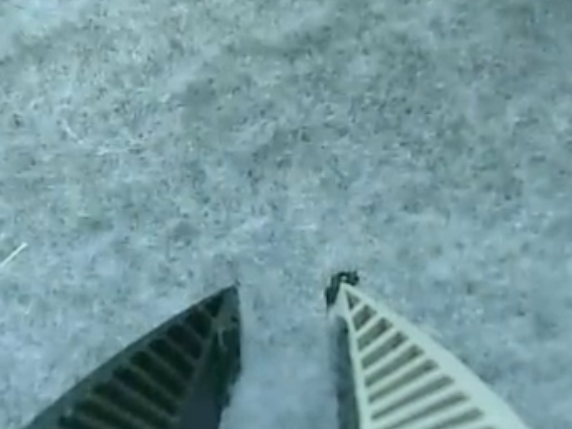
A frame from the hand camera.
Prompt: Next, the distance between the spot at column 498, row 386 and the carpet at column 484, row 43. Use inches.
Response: approximately 2.4 inches

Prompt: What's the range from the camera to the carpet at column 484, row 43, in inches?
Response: approximately 5.3 inches

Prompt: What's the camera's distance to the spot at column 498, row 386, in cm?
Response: approximately 13.1 centimetres

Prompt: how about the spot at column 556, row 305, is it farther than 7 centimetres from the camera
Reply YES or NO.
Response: YES

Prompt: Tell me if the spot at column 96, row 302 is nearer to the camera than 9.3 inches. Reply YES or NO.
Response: YES

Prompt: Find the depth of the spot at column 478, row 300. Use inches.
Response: approximately 5.2 inches

